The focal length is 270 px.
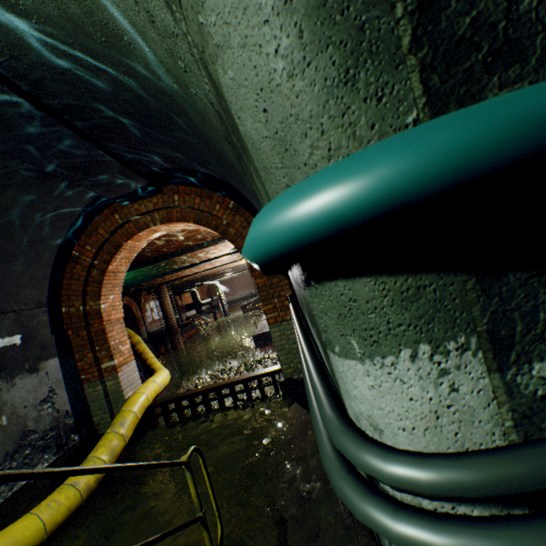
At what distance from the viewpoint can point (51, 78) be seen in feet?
7.79

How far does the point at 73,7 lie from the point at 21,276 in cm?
453

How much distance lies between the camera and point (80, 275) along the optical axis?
5383 mm

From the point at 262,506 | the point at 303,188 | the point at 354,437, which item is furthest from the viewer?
the point at 262,506

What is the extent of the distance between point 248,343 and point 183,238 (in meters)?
28.6

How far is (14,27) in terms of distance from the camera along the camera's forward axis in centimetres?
187

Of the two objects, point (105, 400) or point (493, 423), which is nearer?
point (493, 423)

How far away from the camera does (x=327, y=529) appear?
229 centimetres

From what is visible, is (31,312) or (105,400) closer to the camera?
(31,312)

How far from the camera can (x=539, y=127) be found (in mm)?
302

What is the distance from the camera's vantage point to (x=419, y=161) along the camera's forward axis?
333 millimetres

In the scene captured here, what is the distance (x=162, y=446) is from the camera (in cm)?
509

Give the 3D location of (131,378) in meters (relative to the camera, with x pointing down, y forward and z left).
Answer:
(2.27, 5.88, 3.04)

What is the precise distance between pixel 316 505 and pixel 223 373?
26383 mm

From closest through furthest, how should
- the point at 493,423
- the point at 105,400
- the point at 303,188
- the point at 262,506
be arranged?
the point at 303,188, the point at 493,423, the point at 262,506, the point at 105,400

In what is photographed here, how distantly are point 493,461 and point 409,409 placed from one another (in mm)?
128

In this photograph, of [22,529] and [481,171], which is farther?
[22,529]

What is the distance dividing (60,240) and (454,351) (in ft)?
20.2

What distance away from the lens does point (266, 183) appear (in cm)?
67

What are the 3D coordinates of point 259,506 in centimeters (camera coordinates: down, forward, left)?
(260, 304, 15)

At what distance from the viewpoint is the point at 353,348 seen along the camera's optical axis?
1.80 feet

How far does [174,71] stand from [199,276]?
2514 centimetres

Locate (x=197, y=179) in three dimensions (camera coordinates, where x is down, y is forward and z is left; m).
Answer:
(-1.59, 4.66, 1.29)
